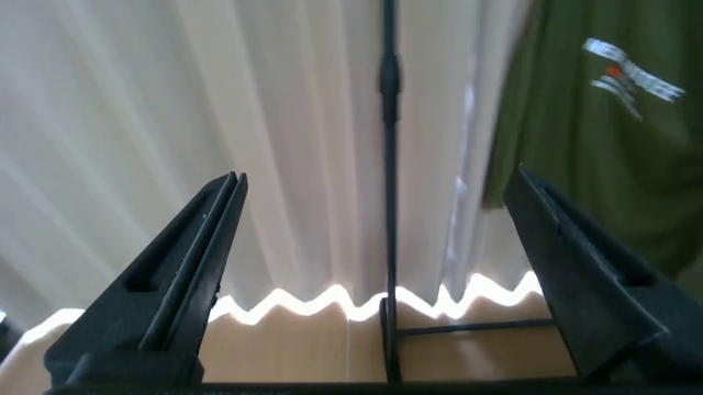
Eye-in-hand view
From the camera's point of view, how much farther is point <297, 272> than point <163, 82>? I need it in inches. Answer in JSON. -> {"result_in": 15.0}
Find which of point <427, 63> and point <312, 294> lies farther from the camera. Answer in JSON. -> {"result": "point <312, 294>"}
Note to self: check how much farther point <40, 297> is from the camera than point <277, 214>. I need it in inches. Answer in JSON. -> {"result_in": 10.8}
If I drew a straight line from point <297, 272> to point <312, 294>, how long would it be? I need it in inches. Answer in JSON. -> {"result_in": 5.1}
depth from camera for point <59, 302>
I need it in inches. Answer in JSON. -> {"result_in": 47.0}
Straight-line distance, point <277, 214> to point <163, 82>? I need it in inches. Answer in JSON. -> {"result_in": 14.9}
